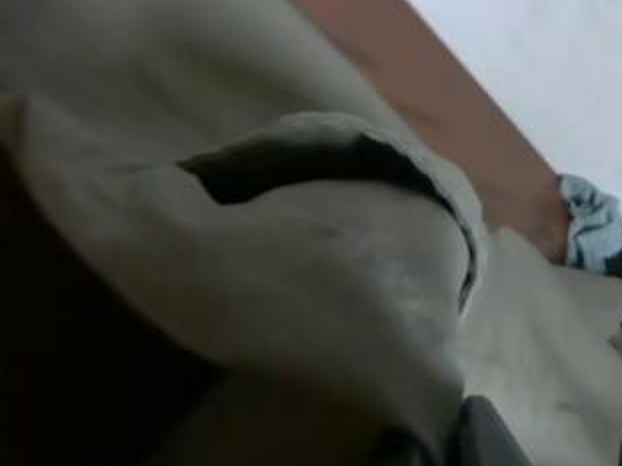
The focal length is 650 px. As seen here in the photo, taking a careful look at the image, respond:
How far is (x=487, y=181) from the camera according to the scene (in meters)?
0.52

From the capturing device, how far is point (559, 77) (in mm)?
474

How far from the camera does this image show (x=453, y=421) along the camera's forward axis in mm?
83

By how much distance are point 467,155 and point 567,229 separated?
0.682ft

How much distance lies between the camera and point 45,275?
10.31 inches

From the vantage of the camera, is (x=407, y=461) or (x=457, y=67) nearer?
(x=407, y=461)

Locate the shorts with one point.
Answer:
[261,219]

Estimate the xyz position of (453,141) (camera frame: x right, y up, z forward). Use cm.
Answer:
(11.0, 7.1, 48.9)

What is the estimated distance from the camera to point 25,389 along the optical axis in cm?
25.3

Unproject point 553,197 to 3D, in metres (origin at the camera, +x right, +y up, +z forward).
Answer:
(0.244, 0.036, 0.624)

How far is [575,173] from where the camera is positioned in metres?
0.60

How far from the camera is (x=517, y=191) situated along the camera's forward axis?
1.843 feet

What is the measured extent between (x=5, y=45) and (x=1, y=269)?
0.258 ft

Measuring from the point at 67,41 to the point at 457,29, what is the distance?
11.23 inches

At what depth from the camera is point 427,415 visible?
3.26 inches

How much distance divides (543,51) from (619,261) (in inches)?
12.28
